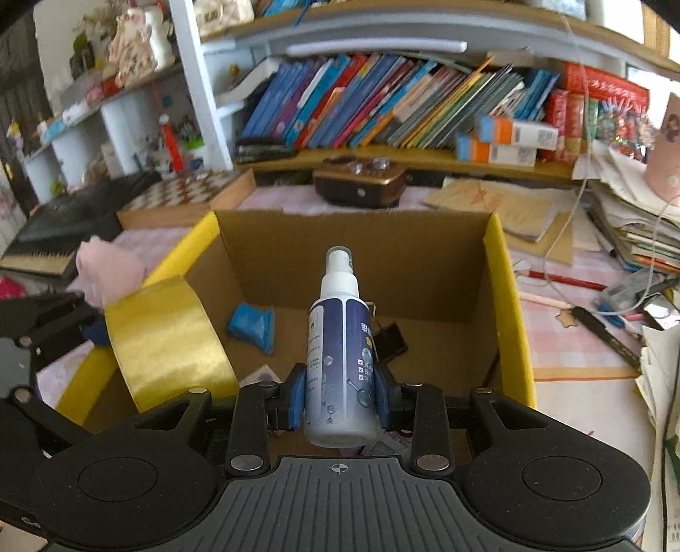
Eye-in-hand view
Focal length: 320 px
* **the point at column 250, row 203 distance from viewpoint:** 21.3 inches
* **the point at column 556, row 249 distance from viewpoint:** 13.3 inches
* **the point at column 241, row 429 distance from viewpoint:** 2.6 inches
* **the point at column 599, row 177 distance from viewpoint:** 12.4 inches
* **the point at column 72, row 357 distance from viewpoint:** 12.1 inches
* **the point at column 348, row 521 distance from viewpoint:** 1.6 inches
